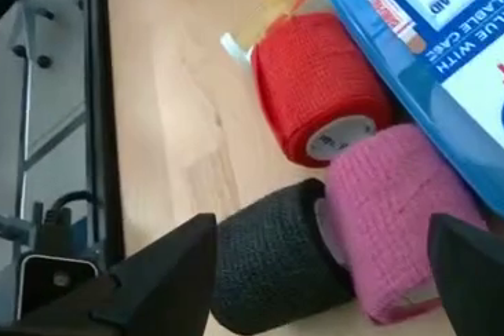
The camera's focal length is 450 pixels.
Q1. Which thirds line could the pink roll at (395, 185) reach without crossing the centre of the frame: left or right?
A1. right

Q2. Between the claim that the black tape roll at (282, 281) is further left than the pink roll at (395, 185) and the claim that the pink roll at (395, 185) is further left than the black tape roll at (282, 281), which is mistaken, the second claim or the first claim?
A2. the second claim

